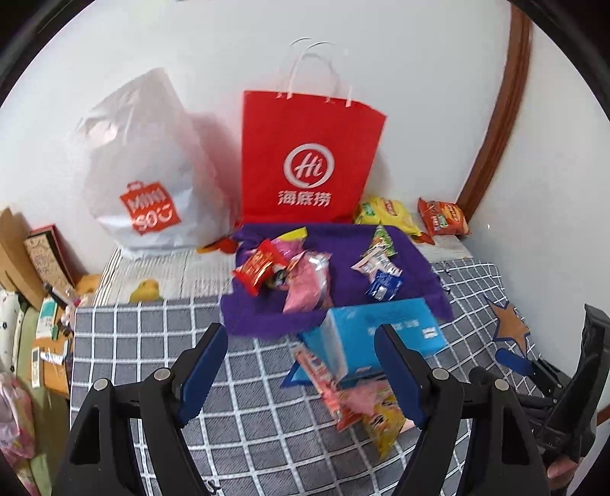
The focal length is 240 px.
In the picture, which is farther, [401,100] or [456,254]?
[456,254]

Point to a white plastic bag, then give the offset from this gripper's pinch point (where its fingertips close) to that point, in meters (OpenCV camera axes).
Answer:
(142, 172), offset (-0.223, -0.166, 0.126)

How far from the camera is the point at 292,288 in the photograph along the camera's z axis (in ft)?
1.02

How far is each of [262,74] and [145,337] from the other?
0.47m

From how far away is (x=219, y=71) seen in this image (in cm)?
28.8

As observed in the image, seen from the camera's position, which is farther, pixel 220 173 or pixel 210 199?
pixel 220 173

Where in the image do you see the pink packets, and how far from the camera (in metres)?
[305, 282], 0.310 metres

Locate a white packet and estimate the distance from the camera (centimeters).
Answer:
[372,262], 40.3 centimeters

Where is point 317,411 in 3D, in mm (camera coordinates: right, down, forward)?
(20, 173, 239)

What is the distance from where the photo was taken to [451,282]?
0.43m

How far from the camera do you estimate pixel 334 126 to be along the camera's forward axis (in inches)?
12.63

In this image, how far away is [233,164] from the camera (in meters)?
0.43

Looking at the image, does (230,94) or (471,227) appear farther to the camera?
(471,227)

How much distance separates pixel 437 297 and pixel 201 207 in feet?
1.38

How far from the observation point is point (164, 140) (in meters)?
0.24

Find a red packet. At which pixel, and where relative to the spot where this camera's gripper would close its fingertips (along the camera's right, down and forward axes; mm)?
(258, 268), offset (-56, -31, 178)

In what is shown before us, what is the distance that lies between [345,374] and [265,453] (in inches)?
5.11

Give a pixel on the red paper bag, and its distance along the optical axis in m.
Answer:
(305, 161), 0.364 m

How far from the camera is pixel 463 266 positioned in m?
0.47

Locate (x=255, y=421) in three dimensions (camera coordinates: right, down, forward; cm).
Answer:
(-5.2, 17.8, 22.1)

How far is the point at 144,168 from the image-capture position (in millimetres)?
253

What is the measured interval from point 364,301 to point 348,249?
4.96 inches
